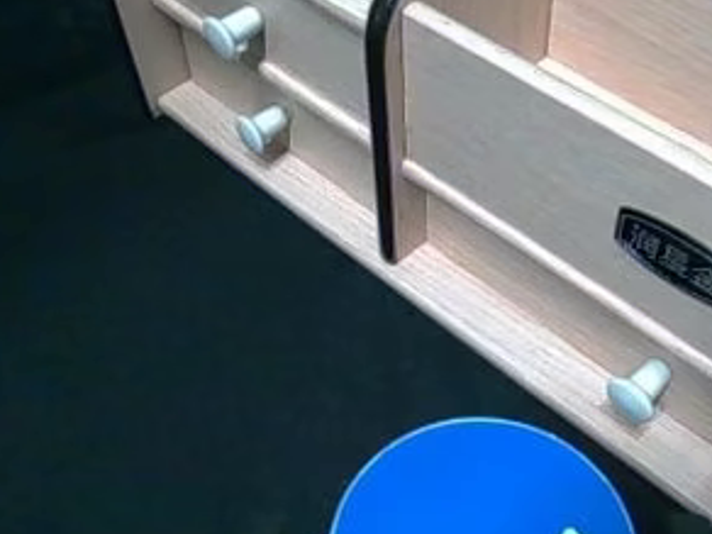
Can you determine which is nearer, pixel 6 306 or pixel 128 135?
pixel 6 306

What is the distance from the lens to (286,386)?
0.254m

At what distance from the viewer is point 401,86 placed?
0.224 meters

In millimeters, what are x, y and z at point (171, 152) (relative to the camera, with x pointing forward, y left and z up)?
(315, 59, 37)

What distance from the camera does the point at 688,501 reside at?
0.219 metres

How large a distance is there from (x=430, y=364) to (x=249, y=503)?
58 mm

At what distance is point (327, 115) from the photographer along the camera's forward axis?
26.0 centimetres

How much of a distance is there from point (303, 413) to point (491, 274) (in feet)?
0.200

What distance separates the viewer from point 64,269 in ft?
0.939

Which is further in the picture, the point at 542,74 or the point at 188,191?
the point at 188,191

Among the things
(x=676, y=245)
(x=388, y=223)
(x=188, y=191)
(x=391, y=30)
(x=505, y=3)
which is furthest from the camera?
(x=188, y=191)

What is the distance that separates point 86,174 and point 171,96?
0.039m

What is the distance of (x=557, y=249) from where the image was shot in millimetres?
217

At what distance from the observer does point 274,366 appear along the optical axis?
258 millimetres

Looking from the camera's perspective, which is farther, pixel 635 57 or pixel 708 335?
pixel 635 57

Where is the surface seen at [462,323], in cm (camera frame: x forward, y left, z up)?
(25.8, -2.9, -1.5)

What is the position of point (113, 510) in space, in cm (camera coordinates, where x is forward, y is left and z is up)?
(23.6, 5.8, -5.8)

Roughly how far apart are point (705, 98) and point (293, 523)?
143 mm

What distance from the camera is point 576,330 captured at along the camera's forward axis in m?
0.238

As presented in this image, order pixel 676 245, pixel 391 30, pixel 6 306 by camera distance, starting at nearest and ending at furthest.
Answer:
pixel 676 245, pixel 391 30, pixel 6 306

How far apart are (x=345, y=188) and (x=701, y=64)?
4.33 inches

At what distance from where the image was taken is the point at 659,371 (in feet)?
0.712

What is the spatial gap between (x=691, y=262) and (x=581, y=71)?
0.299 ft
